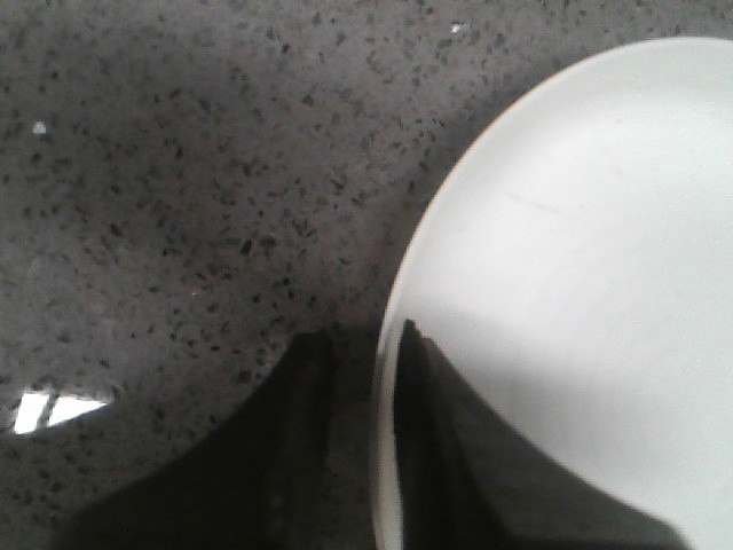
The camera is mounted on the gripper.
(1) So how far away from us is pixel x=591, y=340 in this picture? Use millimetres. No need to be exact. Answer in a sentence.
Solution: From the look of it, pixel x=591, y=340 is 145 mm from the camera.
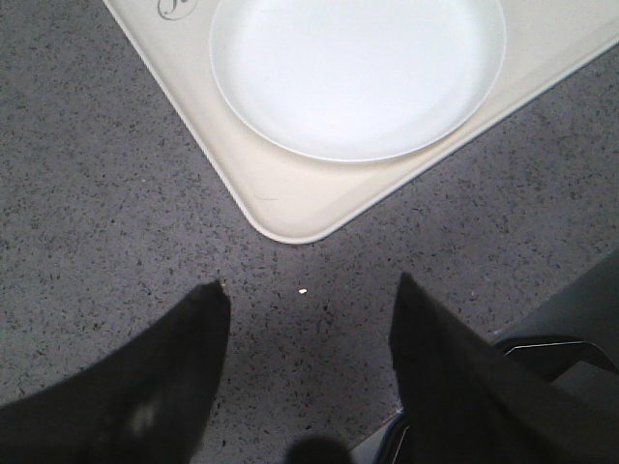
(2) So how far away from us is pixel x=477, y=329 in this picture? Use millimetres. No need to be exact. Answer in a sentence.
Solution: From the look of it, pixel x=477, y=329 is 246 mm from the camera.
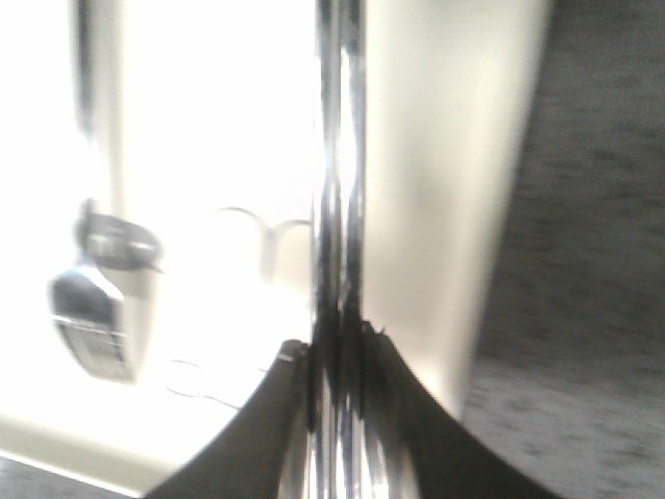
(3) So how far away from us is pixel x=168, y=90 in this picture? Use millimetres. No need to be exact. Answer in a sentence.
Solution: From the look of it, pixel x=168, y=90 is 154 mm from the camera.
